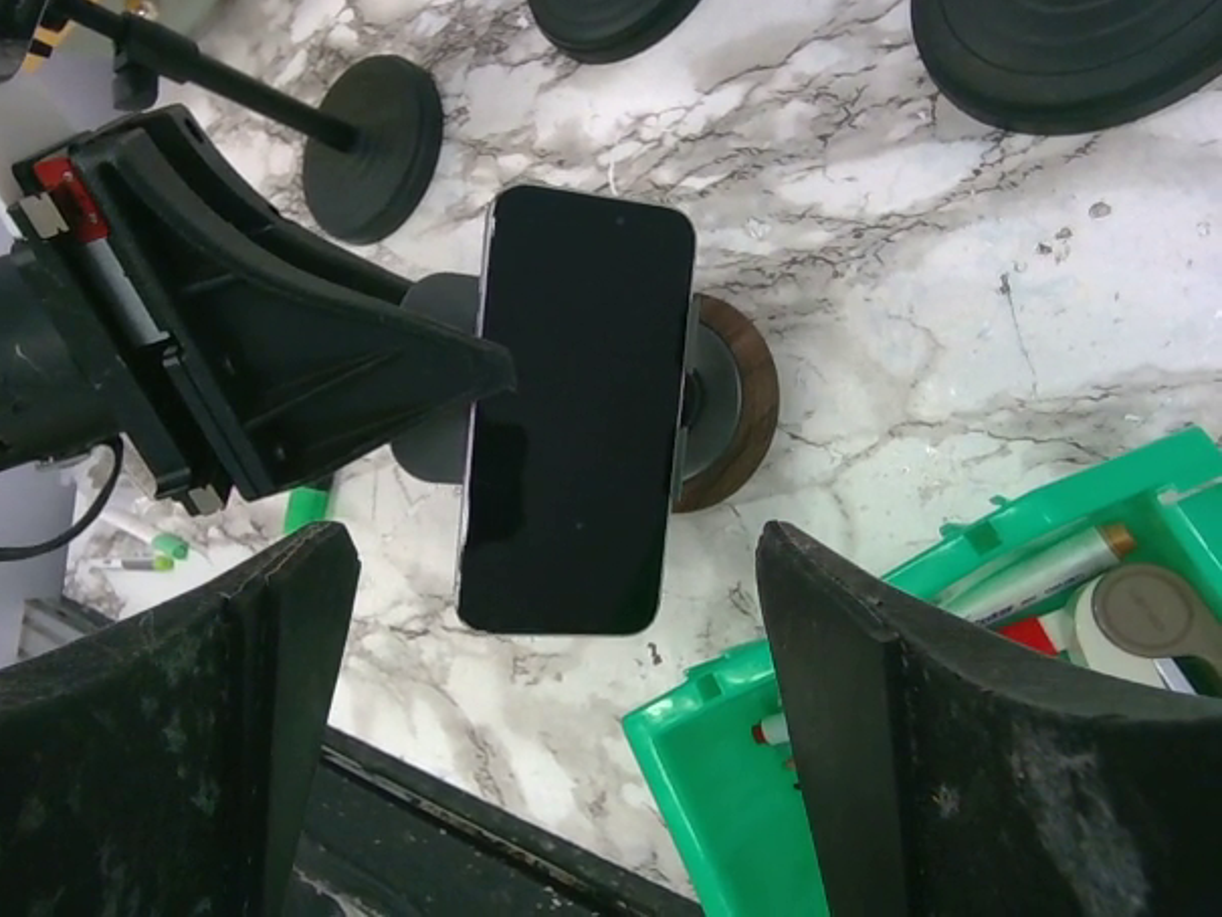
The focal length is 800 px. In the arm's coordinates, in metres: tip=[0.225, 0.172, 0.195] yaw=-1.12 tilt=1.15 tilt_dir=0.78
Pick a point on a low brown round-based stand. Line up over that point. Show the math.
Low brown round-based stand: at (722, 457)
Where the gripper would land: (857, 557)
Offset right in the picture ~ -0.043 m
Offset up in the picture ~ 0.039 m
Picture right, in the arm's axes = (cos(yaw), sin(yaw)) = (cos(-1.12), sin(-1.12)) = (0.436, -0.900)
Picture up, in the arm's axes = (-sin(yaw), cos(yaw)) = (0.900, 0.436)
Move = offset right * picture right + offset up * picture up = -0.043 * (0.436, -0.900) + 0.039 * (0.900, 0.436) = (0.016, 0.056) m
Goal = tip + move = (0.225, 0.172) + (0.016, 0.056) = (0.241, 0.228) m
Length of the move = sqrt(0.016**2 + 0.056**2) = 0.058 m
Lined up already (within 0.02 m)? 0.058 >= 0.02, so no
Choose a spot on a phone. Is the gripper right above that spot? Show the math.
Phone: at (586, 275)
Where the gripper would land: (857, 557)
Offset right in the picture ~ -0.050 m
Offset up in the picture ~ 0.091 m
Picture right, in the arm's axes = (cos(yaw), sin(yaw)) = (cos(-1.12), sin(-1.12)) = (0.436, -0.900)
Picture up, in the arm's axes = (-sin(yaw), cos(yaw)) = (0.900, 0.436)
Move = offset right * picture right + offset up * picture up = -0.050 * (0.436, -0.900) + 0.091 * (0.900, 0.436) = (0.060, 0.085) m
Goal = tip + move = (0.225, 0.172) + (0.060, 0.085) = (0.285, 0.257) m
Length of the move = sqrt(0.060**2 + 0.085**2) = 0.104 m
Lined up (within 0.02 m)? 0.104 >= 0.02, so no
